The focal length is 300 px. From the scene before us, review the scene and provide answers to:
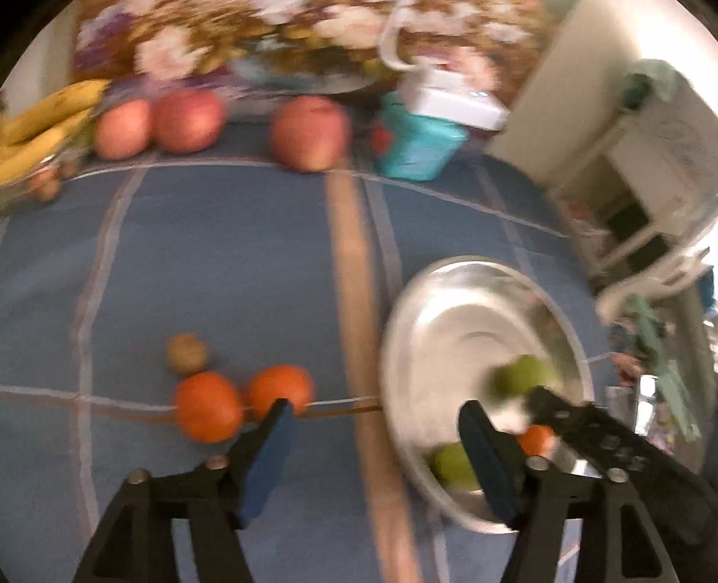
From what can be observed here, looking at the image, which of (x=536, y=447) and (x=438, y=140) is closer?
(x=536, y=447)

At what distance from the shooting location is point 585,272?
45.2 centimetres

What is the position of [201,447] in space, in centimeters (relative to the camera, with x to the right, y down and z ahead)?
(-9.6, 9.0, 14.1)

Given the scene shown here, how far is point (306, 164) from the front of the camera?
0.261 m

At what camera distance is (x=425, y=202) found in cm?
31.7

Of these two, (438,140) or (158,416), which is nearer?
(158,416)

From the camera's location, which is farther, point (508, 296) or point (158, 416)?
point (508, 296)

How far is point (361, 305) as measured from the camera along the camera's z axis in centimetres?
22.1

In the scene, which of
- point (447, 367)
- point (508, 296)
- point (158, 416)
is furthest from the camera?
point (508, 296)

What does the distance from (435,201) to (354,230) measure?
0.126 meters

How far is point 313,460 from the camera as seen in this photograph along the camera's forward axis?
0.526 feet

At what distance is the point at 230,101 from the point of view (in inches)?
10.62

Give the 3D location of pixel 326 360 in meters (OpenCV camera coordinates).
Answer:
(-0.022, 0.046, 0.194)

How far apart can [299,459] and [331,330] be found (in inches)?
3.53

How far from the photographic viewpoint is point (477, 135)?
36.3 cm

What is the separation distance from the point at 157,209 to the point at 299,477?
23.5 centimetres

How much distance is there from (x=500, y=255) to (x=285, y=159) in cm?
25.9

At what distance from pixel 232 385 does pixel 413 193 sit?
10.40 inches

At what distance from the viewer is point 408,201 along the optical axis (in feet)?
1.001

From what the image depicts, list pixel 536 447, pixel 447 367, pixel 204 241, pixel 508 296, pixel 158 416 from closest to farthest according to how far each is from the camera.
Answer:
pixel 158 416 → pixel 536 447 → pixel 204 241 → pixel 447 367 → pixel 508 296

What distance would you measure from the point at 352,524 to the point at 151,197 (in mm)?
300

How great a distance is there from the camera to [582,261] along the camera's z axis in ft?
1.500

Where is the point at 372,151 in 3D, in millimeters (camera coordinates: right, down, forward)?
(14, -166, 323)
